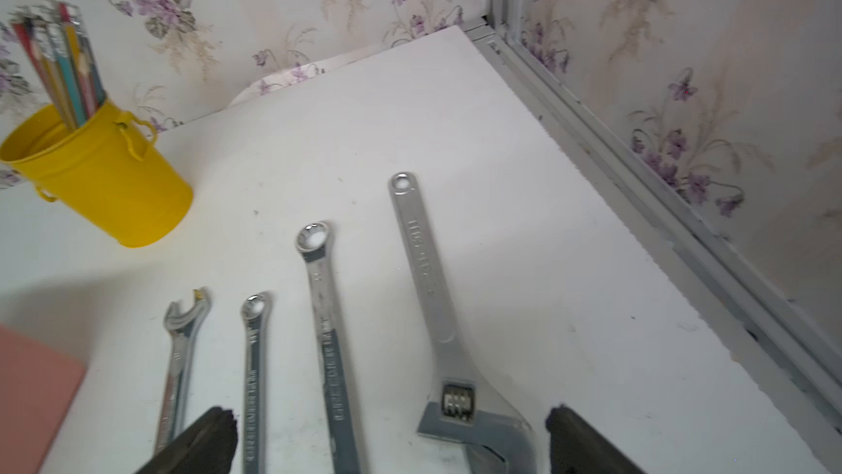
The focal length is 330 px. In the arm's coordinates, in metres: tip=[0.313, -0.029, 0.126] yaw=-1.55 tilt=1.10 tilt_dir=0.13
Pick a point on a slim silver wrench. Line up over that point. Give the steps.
Slim silver wrench: pixel (313, 239)
Spot straight below the gripper: (426, 460)
Gap right in the picture ≈ -0.091 m
Gap up in the picture ≈ 0.162 m
Picture right, in the arm's axes = (cos(yaw), sin(yaw)) = (cos(-1.55), sin(-1.55)) = (0.021, -1.000)
Picture up, in the arm's axes = (-sin(yaw), cos(yaw)) = (1.000, 0.021)
Move = gap right × picture right + gap up × picture up = -0.091 × (0.021, -1.000) + 0.162 × (1.000, 0.021) = (0.160, 0.094) m
New position = tip + move = (0.313, -0.029) + (0.160, 0.094) = (0.473, 0.065) m
Length of the move = √(0.160² + 0.094²) = 0.186 m
Lined up before moving (within 0.02 m)? 0.186 ≥ 0.02, so no
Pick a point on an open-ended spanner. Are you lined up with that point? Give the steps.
Open-ended spanner: pixel (468, 415)
Spot straight below the gripper: (426, 460)
Gap right in the picture ≈ 0.028 m
Gap up in the picture ≈ 0.020 m
Picture right, in the arm's axes = (cos(yaw), sin(yaw)) = (cos(-1.55), sin(-1.55)) = (0.021, -1.000)
Picture up, in the arm's axes = (-sin(yaw), cos(yaw)) = (1.000, 0.021)
Move = gap right × picture right + gap up × picture up = 0.028 × (0.021, -1.000) + 0.020 × (1.000, 0.021) = (0.021, -0.028) m
New position = tip + move = (0.313, -0.029) + (0.021, -0.028) = (0.334, -0.057) m
Length of the move = √(0.021² + (-0.028)²) = 0.035 m
Lined up (within 0.02 m)? 0.035 ≥ 0.02, so no
